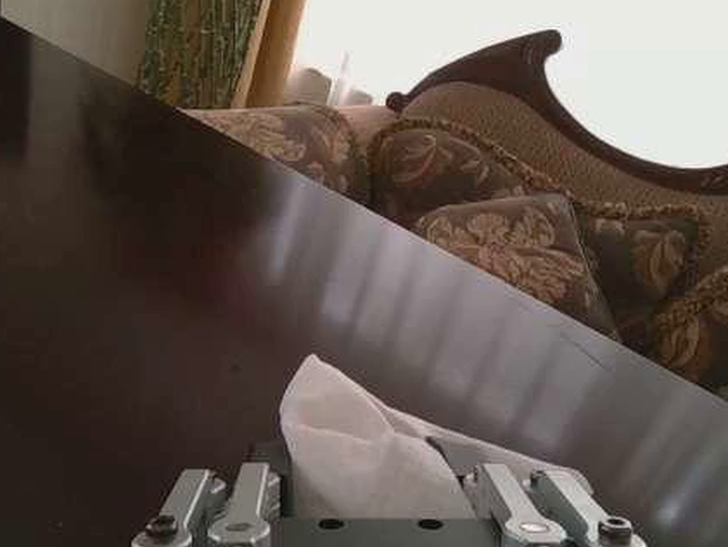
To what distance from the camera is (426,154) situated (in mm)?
1449

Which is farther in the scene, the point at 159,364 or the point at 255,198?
the point at 255,198

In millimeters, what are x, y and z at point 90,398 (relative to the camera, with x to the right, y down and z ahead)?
(-90, 42, 218)

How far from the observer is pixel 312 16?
8.377 ft

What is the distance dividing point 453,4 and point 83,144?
203.8 centimetres

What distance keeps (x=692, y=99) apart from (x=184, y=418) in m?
2.026

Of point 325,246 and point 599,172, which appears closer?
point 325,246

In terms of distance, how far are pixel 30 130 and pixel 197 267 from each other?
172mm

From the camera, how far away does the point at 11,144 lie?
37.4 centimetres

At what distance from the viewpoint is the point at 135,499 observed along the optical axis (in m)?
0.188

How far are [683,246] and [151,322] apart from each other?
1225mm

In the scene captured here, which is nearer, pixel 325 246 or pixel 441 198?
pixel 325 246

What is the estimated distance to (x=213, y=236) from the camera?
0.347m

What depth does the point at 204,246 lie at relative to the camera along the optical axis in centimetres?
33.4

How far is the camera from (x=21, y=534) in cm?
16.7

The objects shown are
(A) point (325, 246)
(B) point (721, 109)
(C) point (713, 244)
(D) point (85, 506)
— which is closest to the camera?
(D) point (85, 506)

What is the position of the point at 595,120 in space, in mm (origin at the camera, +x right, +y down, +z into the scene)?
(684, -452, 2051)

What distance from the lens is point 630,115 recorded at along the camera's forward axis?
79.33 inches

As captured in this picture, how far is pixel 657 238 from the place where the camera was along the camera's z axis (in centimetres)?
129.2

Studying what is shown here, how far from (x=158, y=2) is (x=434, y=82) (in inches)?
31.89

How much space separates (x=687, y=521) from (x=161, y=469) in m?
0.194

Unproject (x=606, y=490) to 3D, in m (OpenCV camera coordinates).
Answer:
(0.091, 0.082, 0.256)

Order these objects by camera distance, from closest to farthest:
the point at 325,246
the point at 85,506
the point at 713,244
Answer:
the point at 85,506 → the point at 325,246 → the point at 713,244
